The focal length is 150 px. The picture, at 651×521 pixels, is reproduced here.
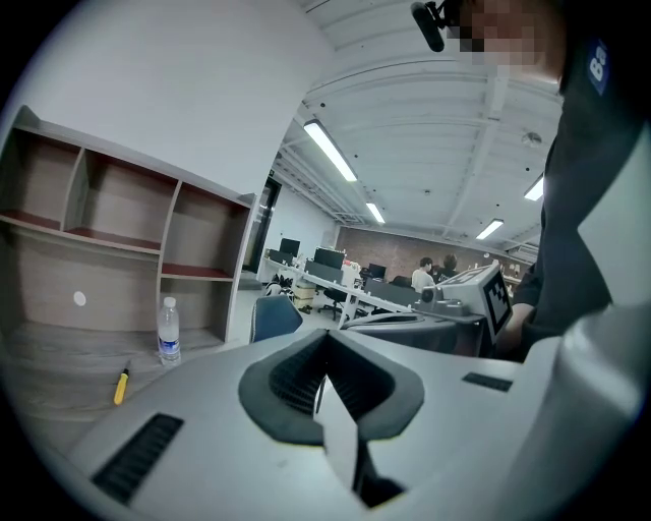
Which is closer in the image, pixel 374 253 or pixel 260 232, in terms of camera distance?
pixel 260 232

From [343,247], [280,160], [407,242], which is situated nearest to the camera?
[280,160]

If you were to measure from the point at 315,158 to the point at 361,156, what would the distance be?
0.81 metres

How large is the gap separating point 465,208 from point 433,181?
1057 millimetres

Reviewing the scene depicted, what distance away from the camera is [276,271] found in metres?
3.84

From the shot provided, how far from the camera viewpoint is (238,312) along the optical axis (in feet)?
6.96

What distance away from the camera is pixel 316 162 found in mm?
2565

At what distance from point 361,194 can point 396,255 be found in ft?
7.88

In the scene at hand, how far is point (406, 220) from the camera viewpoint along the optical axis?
13.031 ft

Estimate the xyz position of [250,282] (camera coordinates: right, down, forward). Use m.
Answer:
(-1.672, 0.542, 3.228)

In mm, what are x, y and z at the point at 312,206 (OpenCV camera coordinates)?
(-376, -1584, 4495)

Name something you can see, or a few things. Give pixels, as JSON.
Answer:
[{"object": "screwdriver", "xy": [119, 387]}]

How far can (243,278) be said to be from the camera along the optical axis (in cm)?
324.7

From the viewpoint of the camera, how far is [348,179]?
2.25m

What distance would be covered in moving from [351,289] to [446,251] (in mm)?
3592

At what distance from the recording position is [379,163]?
87.16 inches

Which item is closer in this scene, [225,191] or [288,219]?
[225,191]

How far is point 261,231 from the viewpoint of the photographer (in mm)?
3497
